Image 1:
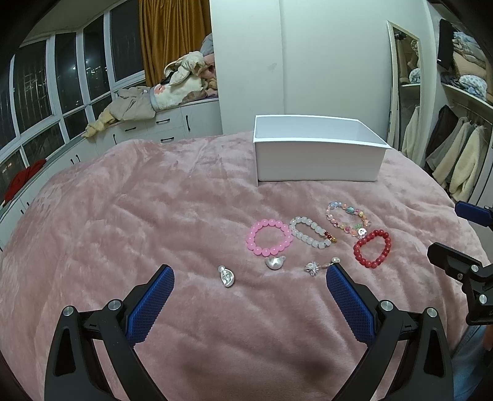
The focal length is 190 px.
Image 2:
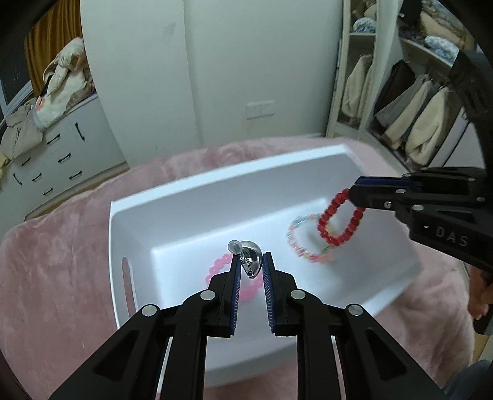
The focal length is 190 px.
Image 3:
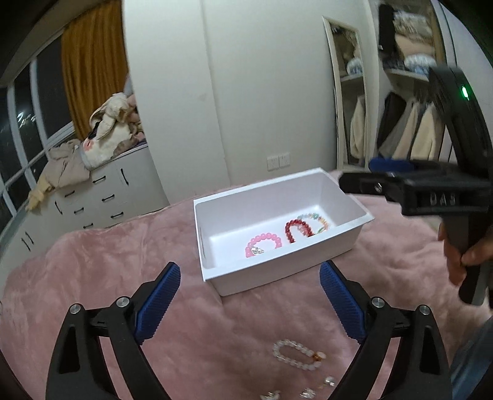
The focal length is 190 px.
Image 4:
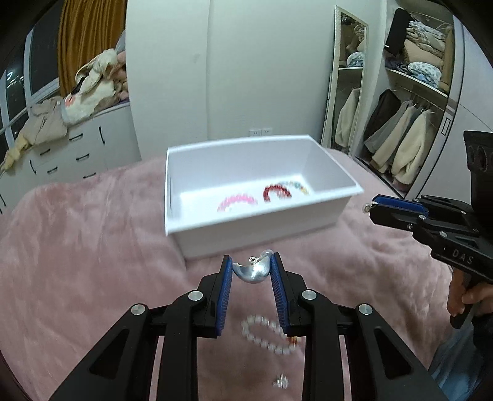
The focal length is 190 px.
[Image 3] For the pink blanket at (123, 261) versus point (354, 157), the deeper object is point (354, 157).
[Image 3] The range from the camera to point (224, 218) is sixteen inches.
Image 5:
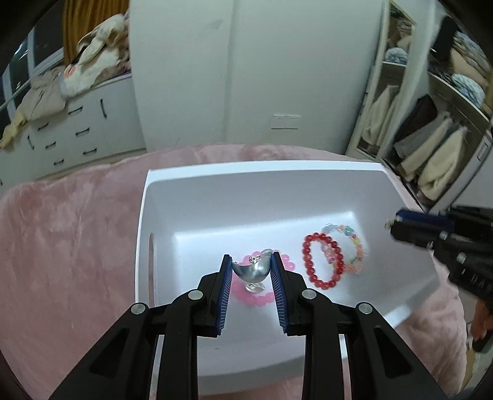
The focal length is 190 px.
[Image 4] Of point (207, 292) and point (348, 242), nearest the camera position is point (207, 292).
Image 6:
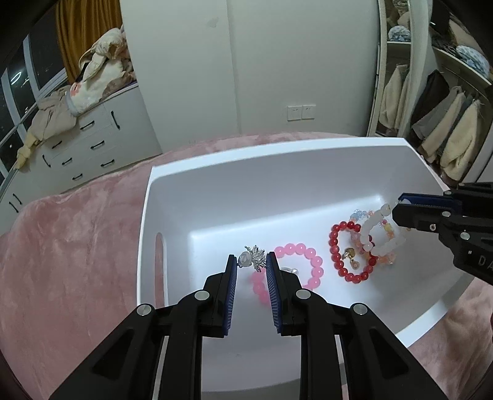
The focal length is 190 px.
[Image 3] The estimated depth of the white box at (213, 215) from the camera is fifteen inches.
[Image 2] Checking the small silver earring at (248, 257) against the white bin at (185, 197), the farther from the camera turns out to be the white bin.
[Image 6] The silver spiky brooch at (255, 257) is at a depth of five inches.
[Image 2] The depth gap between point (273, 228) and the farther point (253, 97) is twenty-four inches.
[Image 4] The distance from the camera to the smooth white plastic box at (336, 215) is twelve inches.
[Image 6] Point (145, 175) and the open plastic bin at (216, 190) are eight inches apart.
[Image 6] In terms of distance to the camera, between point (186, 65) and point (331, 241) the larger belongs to point (186, 65).
